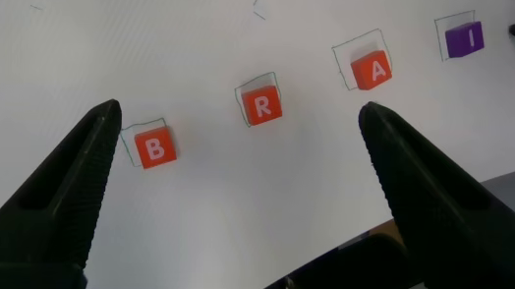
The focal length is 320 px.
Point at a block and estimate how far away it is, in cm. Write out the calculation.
Pixel: (154, 143)
Edge pixels: (150, 130), (161, 165)
Size in pixels = sqrt((161 - 150)^2 + (165 - 130)^2) = 37 px
True size: about 3.1 cm
Distance from the camera = focal length * true size / size in pixels = 320 * 3.1 / 37 = 26.8 cm
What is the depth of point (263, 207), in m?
0.318
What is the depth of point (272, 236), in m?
0.325
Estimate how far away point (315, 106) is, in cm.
31.4
